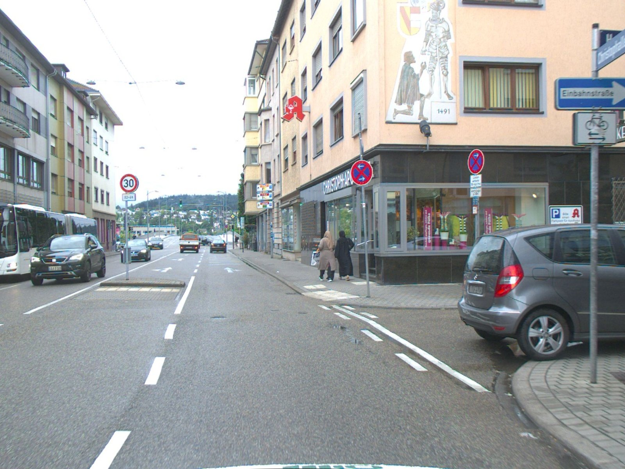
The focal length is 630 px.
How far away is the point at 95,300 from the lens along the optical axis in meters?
14.6

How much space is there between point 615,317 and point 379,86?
11.8 m

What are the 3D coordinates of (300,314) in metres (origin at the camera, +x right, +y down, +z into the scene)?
(-0.24, 1.46, 12.05)

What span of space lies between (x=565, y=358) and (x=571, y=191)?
12.6 metres

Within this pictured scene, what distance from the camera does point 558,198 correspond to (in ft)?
62.3

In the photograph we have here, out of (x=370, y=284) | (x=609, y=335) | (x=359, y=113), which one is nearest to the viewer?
(x=609, y=335)

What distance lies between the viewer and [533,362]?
746 cm

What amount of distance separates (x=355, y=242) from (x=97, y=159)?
2185 inches

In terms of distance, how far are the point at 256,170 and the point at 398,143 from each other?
4379cm

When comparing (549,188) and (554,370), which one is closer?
(554,370)

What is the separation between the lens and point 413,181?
18.1m

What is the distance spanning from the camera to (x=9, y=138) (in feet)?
125

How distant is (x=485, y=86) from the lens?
18.8 m

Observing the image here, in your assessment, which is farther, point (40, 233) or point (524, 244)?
point (40, 233)

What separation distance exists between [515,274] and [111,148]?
255 feet

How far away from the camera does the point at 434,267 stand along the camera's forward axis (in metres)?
18.2

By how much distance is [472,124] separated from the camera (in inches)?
728

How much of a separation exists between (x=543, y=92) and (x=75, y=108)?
47.1m

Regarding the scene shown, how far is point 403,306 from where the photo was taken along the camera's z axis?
1385 cm

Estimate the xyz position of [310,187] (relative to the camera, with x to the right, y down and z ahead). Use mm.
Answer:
(-87, -2177, 30762)

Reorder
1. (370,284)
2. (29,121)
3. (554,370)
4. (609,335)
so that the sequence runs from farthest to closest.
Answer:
(29,121), (370,284), (609,335), (554,370)

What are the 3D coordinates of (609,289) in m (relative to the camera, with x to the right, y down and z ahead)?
(3.61, 0.64, 7.75)

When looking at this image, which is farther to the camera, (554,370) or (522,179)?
(522,179)
